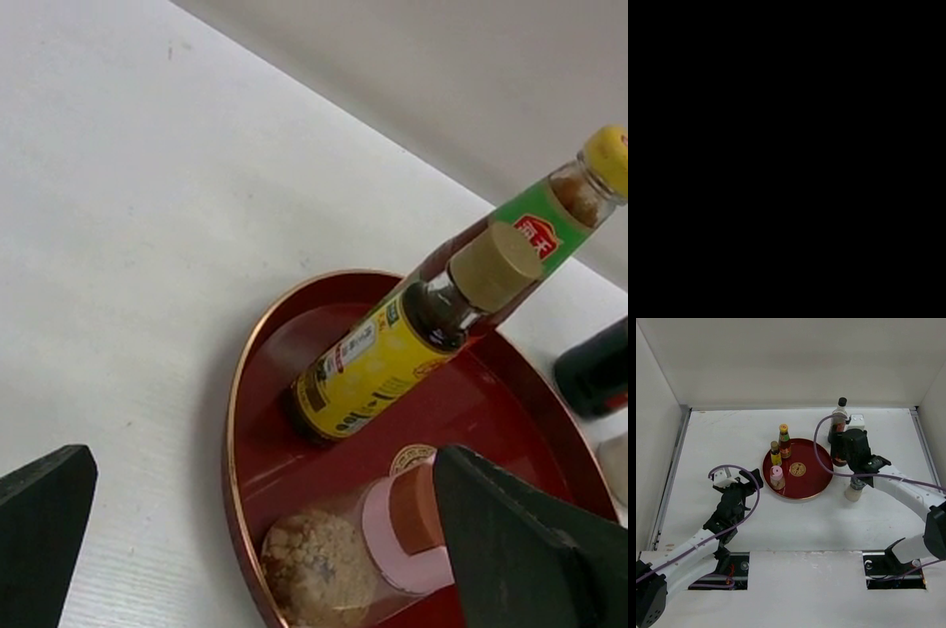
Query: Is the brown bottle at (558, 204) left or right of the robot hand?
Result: Right
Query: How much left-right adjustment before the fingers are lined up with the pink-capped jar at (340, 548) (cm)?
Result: 2.9 centimeters right
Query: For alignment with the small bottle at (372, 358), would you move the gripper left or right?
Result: Right
